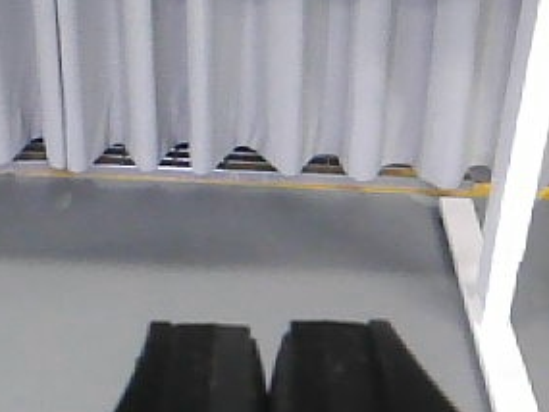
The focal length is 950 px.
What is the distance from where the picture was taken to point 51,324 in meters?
1.531

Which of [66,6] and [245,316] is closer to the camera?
[245,316]

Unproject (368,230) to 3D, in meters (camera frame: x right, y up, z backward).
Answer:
(0.177, -0.045, -1.791)

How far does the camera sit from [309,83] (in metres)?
1.806

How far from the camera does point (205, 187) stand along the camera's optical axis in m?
1.883

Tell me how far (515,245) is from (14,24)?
969 mm

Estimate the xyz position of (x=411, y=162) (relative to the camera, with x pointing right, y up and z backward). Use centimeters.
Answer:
(27.6, 8.8, -191.8)

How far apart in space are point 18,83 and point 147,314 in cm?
56.7

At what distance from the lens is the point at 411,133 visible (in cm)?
188.0

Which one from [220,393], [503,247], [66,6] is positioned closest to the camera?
[220,393]

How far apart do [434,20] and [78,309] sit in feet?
2.671

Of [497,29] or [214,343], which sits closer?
[214,343]

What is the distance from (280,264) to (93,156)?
0.459 metres

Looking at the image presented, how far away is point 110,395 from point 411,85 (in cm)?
83.1

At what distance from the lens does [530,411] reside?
137.3 cm

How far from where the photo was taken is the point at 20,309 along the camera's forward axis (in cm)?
155.8

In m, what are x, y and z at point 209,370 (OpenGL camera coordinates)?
(-0.007, -0.018, -0.108)

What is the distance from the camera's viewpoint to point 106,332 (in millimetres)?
1519

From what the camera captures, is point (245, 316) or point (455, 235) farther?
point (455, 235)

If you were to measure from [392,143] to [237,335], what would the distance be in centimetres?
178.8

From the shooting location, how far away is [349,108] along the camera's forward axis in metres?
1.822

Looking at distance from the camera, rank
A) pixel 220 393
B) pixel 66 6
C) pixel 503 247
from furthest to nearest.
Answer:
pixel 66 6, pixel 503 247, pixel 220 393

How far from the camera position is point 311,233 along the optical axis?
1770 millimetres
